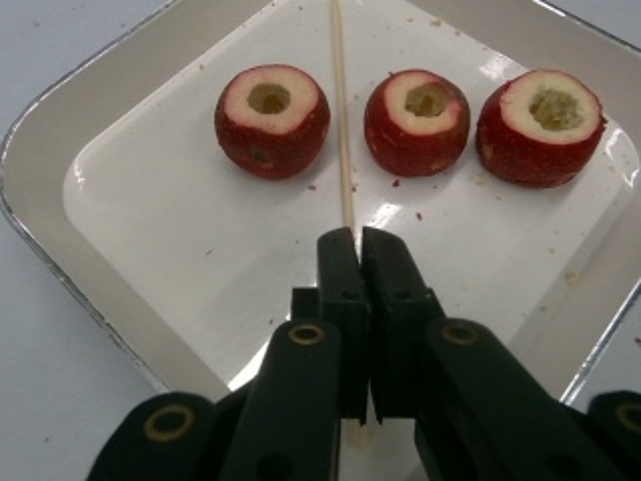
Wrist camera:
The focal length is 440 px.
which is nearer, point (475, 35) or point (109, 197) Point (109, 197), by the look of it.
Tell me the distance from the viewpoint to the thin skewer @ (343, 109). I'd estimate 13.7 cm.
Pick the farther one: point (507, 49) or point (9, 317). point (507, 49)
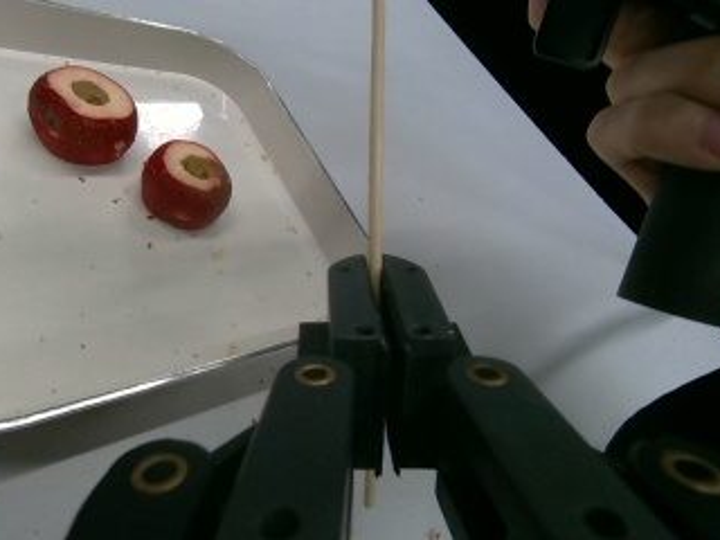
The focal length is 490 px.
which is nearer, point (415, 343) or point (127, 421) Point (415, 343), by the look of it.
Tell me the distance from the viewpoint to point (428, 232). I'd estimate 25.1 cm.
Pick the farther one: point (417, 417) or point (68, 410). point (68, 410)
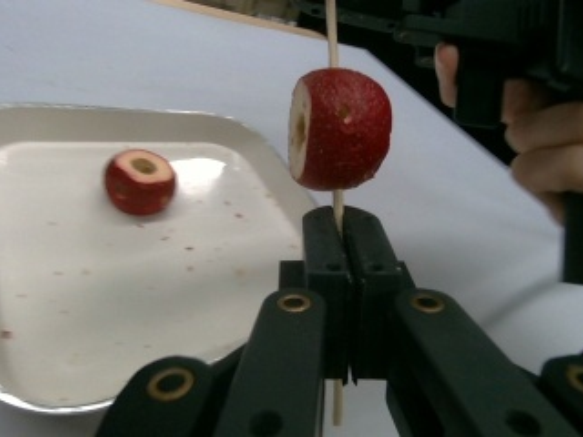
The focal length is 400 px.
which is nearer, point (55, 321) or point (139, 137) Point (55, 321), by the look of it.
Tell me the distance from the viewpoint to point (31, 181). I'd estimate 17.6 cm.
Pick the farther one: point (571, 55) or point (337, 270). point (571, 55)
